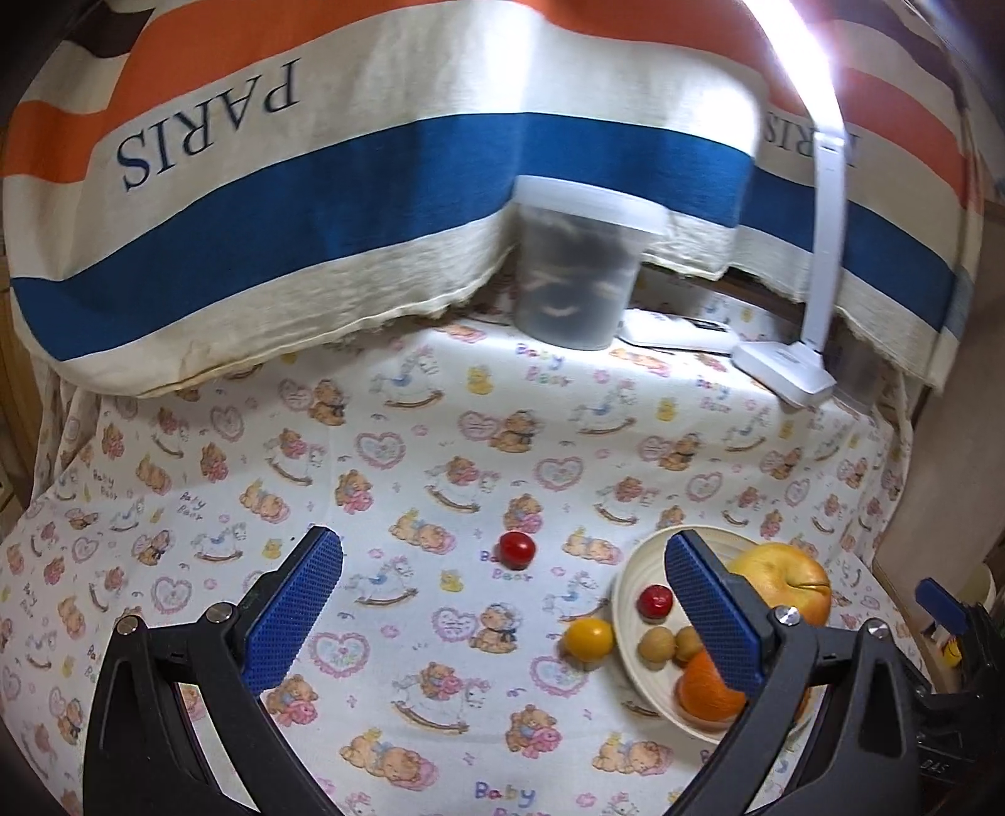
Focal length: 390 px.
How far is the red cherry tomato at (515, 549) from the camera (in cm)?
27.7
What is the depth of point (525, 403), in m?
0.250
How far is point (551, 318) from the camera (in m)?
0.245
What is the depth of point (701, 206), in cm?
22.3
